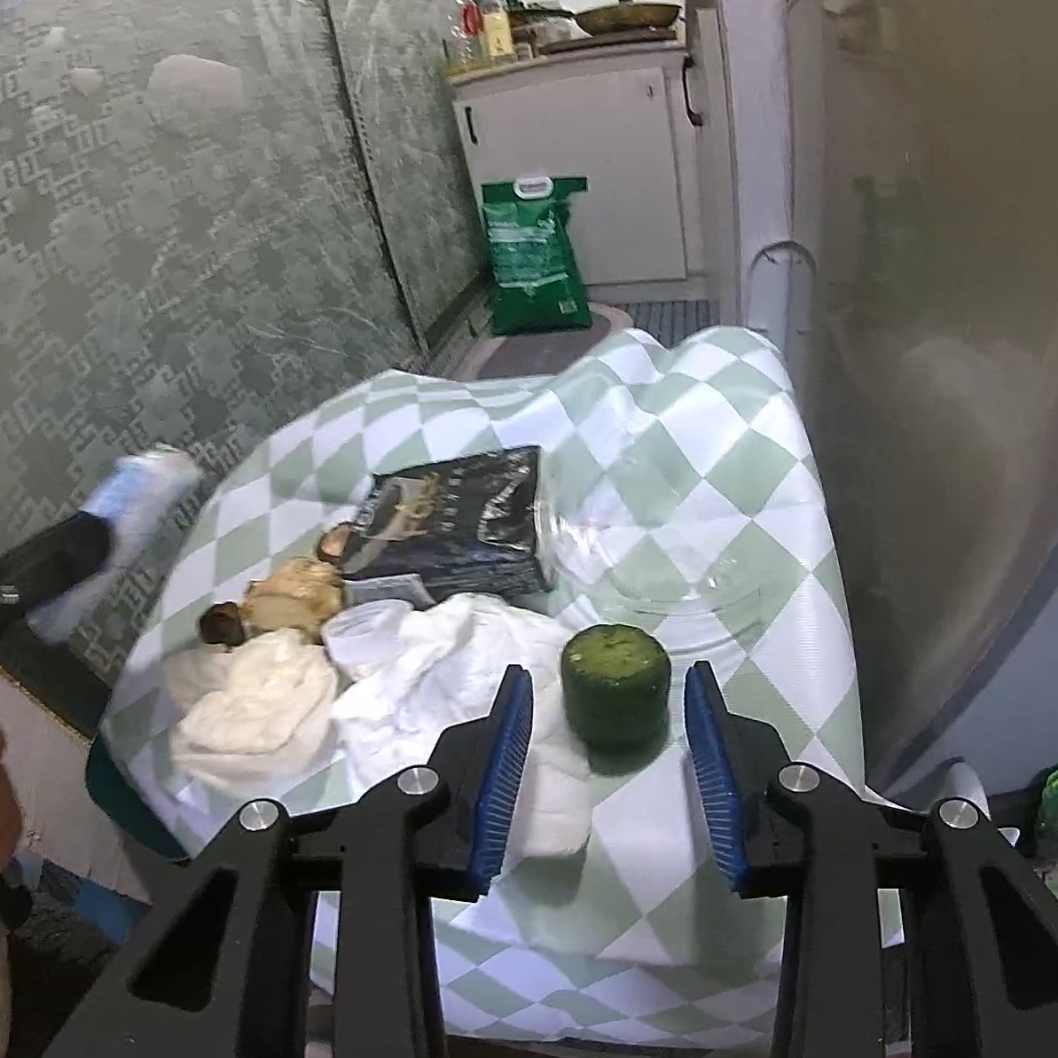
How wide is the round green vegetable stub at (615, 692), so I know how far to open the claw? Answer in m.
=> 0.026
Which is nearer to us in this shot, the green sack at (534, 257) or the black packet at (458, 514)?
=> black packet
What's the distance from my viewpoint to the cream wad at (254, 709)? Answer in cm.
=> 13.5
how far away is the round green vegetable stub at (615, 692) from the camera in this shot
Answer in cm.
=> 12.5
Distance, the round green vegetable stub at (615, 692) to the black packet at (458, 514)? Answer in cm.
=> 8.2
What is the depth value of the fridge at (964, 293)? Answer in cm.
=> 14.8
